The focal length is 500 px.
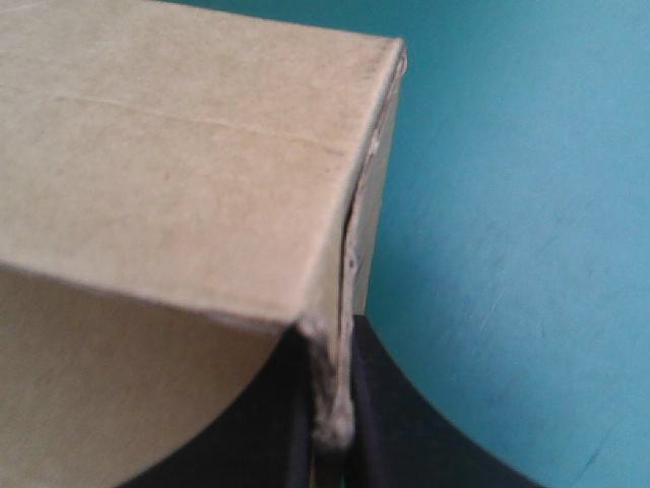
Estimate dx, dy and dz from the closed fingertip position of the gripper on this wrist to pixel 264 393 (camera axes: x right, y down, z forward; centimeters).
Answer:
(-1.1, -0.3, -3.9)

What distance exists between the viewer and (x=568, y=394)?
9.20 inches

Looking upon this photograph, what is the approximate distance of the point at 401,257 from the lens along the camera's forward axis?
0.27 metres

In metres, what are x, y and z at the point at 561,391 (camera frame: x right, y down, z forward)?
(0.110, 0.079, 0.235)

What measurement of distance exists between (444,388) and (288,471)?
204 mm

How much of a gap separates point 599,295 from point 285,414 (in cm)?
21.2

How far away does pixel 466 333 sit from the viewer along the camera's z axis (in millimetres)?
251

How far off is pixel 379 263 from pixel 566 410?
4.34 inches

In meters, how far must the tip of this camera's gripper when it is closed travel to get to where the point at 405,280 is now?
0.15

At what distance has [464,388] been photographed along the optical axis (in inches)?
9.68

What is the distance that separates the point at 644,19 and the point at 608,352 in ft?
0.57

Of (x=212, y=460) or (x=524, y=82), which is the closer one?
(x=212, y=460)

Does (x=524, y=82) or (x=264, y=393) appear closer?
(x=264, y=393)

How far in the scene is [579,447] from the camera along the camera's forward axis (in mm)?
228

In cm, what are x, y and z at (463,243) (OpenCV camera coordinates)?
(7.3, 1.2, 26.2)

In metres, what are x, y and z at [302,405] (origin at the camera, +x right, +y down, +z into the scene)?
(-0.003, 0.030, 0.081)

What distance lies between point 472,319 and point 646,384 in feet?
0.26

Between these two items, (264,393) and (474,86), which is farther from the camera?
(474,86)

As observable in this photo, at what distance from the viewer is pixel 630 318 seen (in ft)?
0.77

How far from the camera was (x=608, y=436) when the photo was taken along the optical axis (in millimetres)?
226

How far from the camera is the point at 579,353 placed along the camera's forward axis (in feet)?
0.78

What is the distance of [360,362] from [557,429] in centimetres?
18.4

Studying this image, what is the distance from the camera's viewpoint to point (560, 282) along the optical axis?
24.6cm

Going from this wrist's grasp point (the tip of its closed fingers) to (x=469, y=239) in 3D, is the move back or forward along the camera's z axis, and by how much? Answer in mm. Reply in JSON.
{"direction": "forward", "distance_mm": 139}

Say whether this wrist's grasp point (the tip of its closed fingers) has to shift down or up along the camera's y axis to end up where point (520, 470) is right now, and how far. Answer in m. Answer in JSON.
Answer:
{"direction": "down", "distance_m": 0.082}
